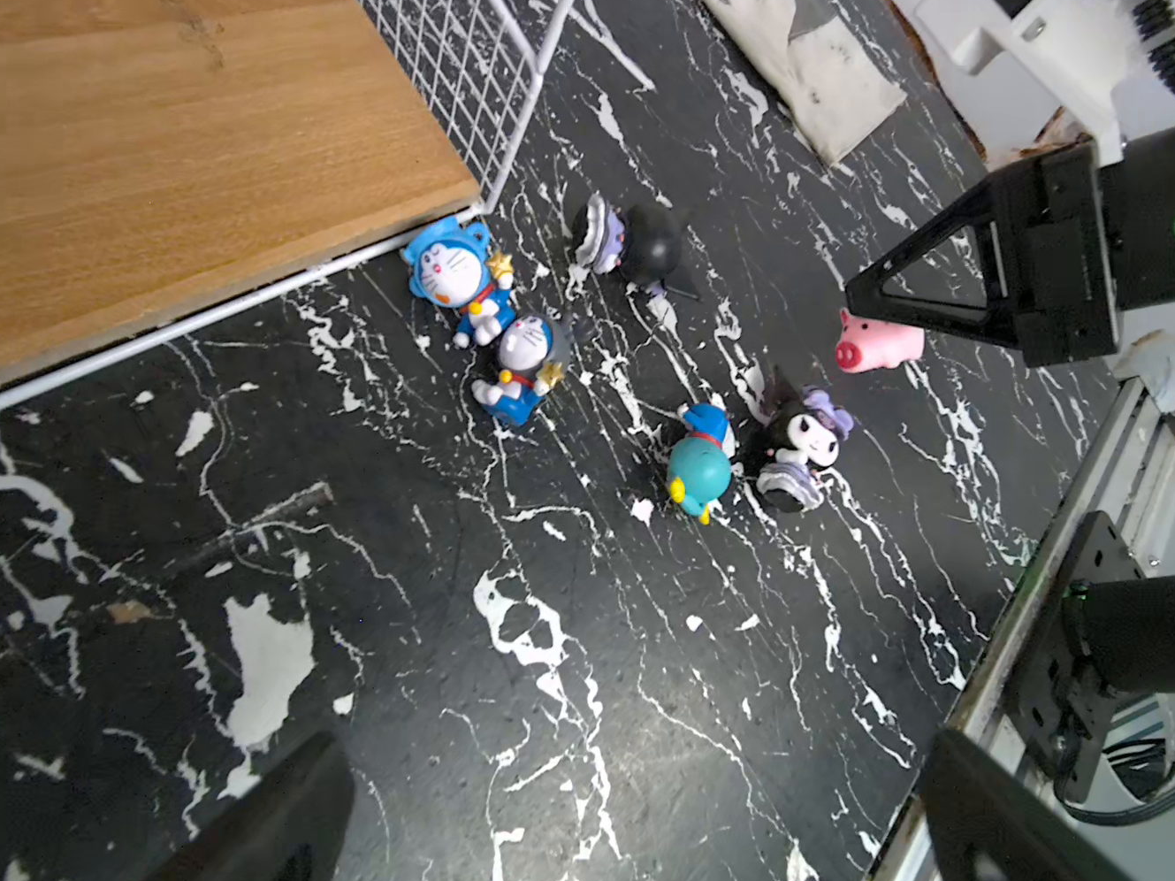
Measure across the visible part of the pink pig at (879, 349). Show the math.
True span ~ 3.6 cm
Endpoints: (839, 339), (916, 359)
Span in pixels = sqrt((916 - 839)**2 + (359 - 339)**2) = 80 px
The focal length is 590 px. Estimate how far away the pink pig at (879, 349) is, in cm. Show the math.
Distance = focal length * true span / span in pixels = 590 * 3.6 / 80 = 26.6 cm
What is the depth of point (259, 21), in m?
0.231
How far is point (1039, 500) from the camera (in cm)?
42.6
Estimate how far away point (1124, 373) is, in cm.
57.4
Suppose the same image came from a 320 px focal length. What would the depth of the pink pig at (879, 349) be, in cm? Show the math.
Distance = focal length * true span / span in pixels = 320 * 3.6 / 80 = 14.4 cm
